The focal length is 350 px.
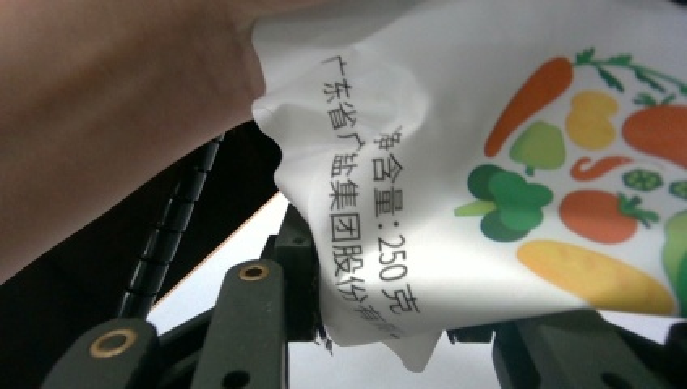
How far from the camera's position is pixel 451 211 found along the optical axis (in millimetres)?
67

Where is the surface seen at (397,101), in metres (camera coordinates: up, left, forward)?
(0.018, -0.011, 0.069)

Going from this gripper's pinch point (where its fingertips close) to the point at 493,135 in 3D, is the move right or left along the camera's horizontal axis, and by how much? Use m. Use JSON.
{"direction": "right", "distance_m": 0.019}

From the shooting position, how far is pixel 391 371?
0.207m

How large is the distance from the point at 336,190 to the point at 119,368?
0.046m

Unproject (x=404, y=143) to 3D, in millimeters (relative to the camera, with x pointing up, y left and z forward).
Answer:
(10, -12, 66)

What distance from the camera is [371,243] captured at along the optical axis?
0.228ft

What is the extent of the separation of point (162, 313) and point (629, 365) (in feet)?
1.368

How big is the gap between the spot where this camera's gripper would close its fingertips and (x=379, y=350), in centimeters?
14.4

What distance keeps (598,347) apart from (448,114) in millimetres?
46

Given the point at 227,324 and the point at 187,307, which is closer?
the point at 227,324

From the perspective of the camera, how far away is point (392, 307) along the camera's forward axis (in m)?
0.068

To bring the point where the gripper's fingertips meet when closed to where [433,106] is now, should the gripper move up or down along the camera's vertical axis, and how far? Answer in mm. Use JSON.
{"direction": "up", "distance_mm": 23}

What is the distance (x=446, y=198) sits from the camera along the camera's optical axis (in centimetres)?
6.8

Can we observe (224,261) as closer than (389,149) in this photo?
No

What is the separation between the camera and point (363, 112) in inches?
2.84

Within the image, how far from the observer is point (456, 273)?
6.4 centimetres

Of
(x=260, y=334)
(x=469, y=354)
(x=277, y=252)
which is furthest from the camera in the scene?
(x=469, y=354)

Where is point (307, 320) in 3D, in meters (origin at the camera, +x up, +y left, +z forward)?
(-0.029, 0.008, 0.082)

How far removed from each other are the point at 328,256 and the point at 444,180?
0.028m

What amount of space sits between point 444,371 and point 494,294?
0.514 ft

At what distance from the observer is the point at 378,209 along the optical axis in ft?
0.226

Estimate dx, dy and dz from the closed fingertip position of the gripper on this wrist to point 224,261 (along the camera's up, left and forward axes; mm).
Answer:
(-74, 150, 306)

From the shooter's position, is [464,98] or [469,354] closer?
[464,98]

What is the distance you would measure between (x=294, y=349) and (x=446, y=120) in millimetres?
229

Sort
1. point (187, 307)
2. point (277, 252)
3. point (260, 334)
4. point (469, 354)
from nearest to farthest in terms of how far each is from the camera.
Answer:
point (260, 334) → point (277, 252) → point (469, 354) → point (187, 307)

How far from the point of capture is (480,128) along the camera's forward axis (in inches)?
2.59
